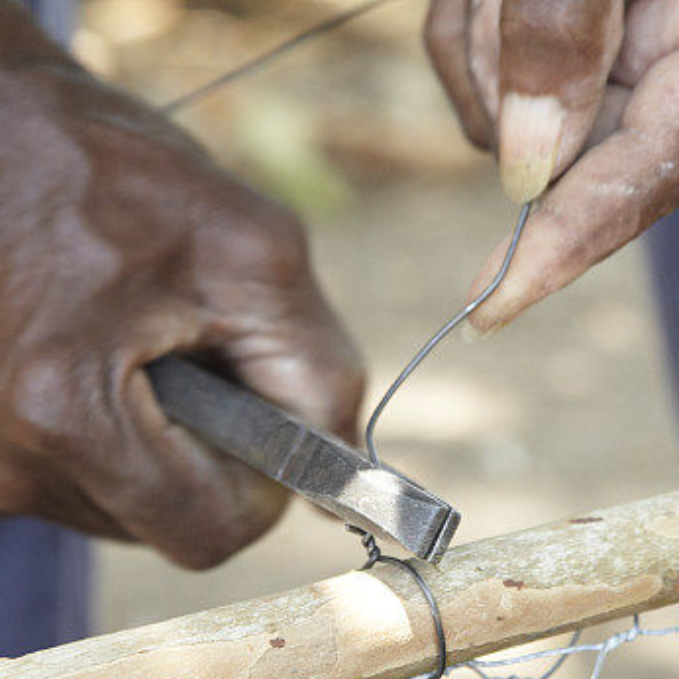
Please determine how far apart the metal wire located at (442, 336) and the wire loop located at (422, 591) are. Answer in cm. Use a full sentence. The distance from the metal wire located at (442, 336) to the wire loop located at (422, 591) is 6.7 cm.
please estimate depth for the wire loop located at (422, 591)
Answer in cm. Use a full sentence. Measured from the camera, the wire loop located at (422, 591) is 37.9 cm away.
